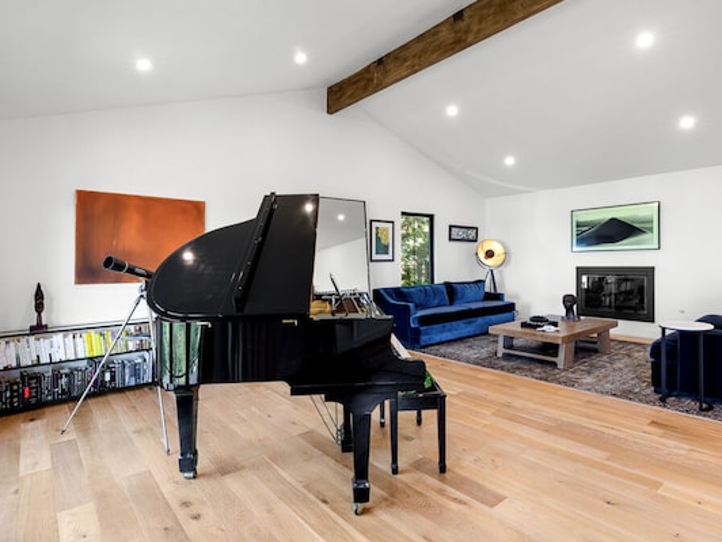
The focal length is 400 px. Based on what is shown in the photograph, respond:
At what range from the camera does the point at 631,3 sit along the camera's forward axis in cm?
360

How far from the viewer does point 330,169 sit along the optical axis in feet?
19.6

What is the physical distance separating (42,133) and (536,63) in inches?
205

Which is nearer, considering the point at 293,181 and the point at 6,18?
the point at 6,18

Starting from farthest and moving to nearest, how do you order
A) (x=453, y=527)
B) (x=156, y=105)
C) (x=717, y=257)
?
1. (x=717, y=257)
2. (x=156, y=105)
3. (x=453, y=527)

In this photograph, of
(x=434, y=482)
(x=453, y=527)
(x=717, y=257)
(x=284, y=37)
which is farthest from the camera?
(x=717, y=257)

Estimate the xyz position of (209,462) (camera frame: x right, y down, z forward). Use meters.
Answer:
(-0.97, 1.22, 2.57)

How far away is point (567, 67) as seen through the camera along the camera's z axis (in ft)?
14.9

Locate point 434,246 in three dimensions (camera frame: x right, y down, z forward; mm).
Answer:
(1368, -456, 7386)

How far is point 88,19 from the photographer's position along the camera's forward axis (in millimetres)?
2443

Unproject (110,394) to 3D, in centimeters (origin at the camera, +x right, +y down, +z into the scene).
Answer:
(-242, 119, 389)

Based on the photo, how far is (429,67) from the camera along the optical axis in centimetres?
476

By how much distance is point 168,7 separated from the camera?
8.62 feet

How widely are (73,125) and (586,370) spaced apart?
19.4 ft

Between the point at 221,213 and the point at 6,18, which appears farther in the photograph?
the point at 221,213

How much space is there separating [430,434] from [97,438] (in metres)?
2.44

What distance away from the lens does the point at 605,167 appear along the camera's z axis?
6251mm

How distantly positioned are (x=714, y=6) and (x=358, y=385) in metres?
4.55

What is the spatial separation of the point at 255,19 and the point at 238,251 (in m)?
2.04

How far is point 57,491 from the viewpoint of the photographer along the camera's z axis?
2267mm

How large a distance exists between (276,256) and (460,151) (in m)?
5.49

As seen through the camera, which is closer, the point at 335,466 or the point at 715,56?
the point at 335,466

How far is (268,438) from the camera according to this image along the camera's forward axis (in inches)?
115
